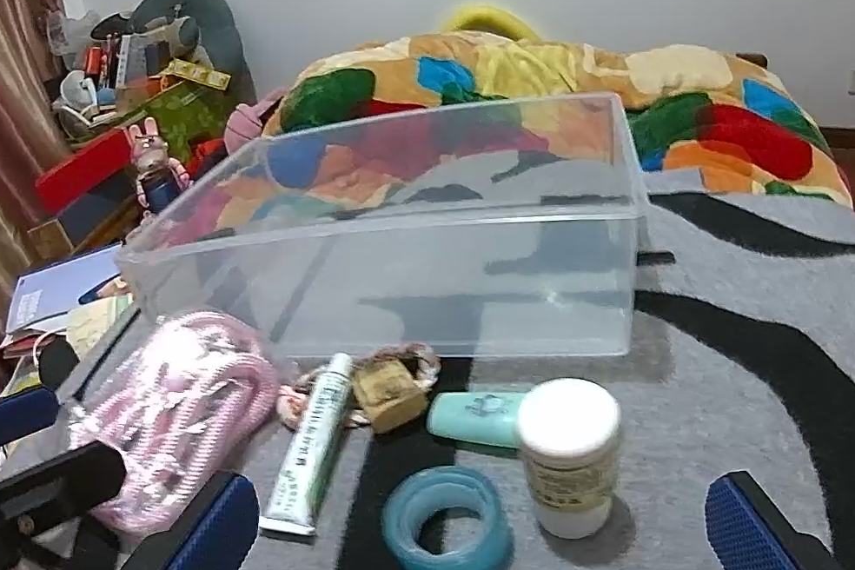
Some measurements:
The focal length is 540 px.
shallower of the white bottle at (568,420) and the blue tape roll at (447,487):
the white bottle
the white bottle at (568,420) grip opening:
1 in
